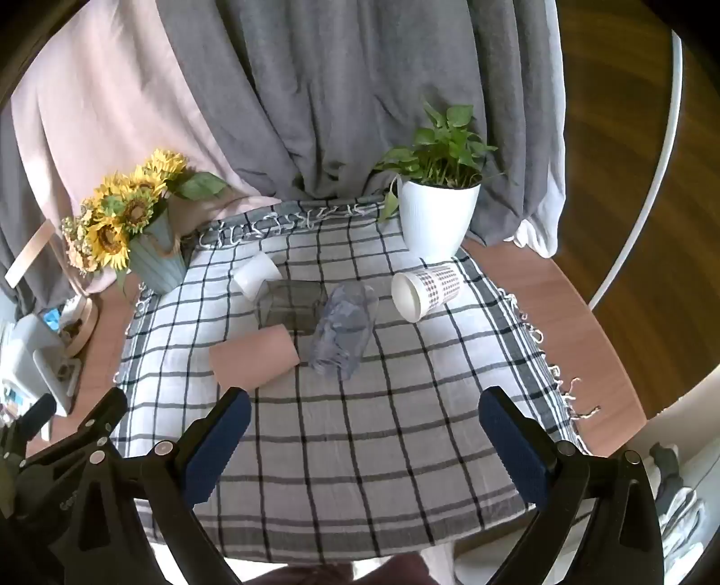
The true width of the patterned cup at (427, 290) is 59 millimetres.
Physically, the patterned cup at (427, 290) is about 107 millimetres in length.
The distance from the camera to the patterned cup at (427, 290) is 367 millimetres.
